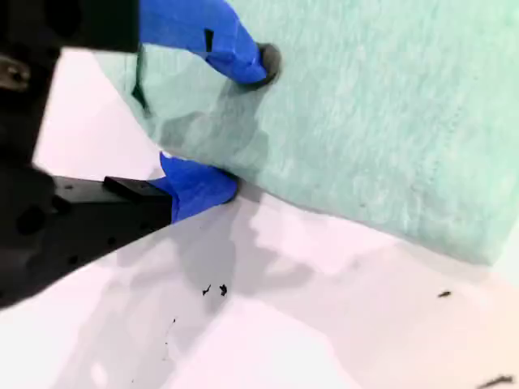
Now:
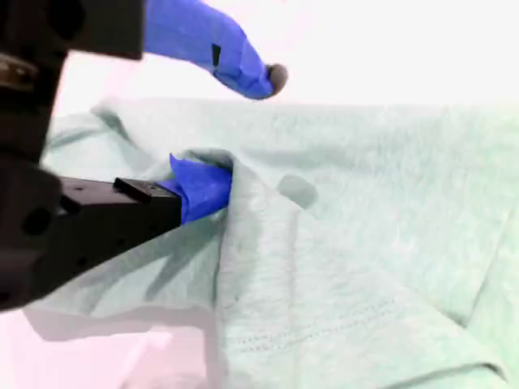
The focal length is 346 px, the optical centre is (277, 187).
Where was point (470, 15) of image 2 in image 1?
out of view
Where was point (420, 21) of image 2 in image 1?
out of view
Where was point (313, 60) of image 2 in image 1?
out of view
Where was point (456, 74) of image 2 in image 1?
out of view
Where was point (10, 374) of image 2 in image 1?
[50, 146]
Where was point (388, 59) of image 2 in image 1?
out of view
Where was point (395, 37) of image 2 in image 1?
out of view
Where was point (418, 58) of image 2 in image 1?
out of view
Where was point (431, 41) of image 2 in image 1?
out of view
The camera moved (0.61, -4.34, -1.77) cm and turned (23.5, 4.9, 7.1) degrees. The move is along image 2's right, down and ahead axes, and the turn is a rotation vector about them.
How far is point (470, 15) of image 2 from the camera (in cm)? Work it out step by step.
In image 1: out of view, so can't triangulate
Estimated depth ≈ 19.7 cm
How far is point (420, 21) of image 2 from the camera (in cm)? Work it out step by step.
In image 1: out of view, so can't triangulate
Estimated depth ≈ 21.0 cm
